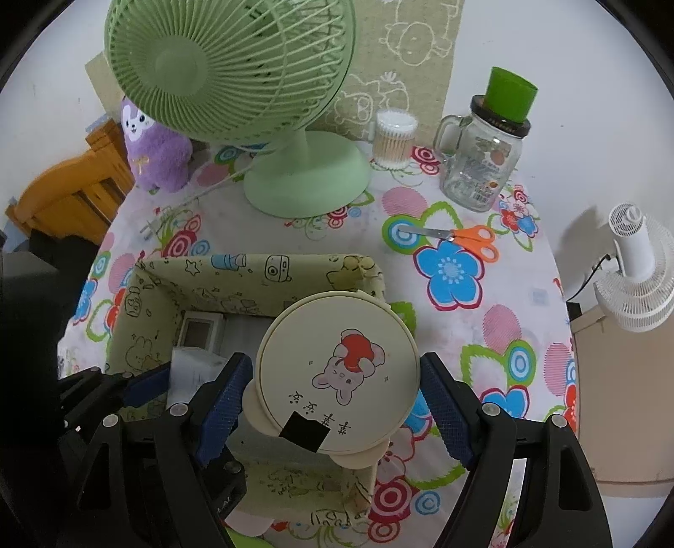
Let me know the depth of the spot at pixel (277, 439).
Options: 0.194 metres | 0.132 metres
0.194 metres
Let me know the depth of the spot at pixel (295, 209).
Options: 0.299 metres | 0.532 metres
0.299 metres
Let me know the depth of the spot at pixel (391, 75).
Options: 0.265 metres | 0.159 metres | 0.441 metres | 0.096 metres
0.265 metres
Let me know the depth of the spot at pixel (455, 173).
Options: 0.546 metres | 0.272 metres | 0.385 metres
0.272 metres
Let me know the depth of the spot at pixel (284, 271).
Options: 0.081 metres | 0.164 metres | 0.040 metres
0.164 metres
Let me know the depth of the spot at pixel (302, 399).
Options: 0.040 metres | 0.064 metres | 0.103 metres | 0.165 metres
0.103 metres
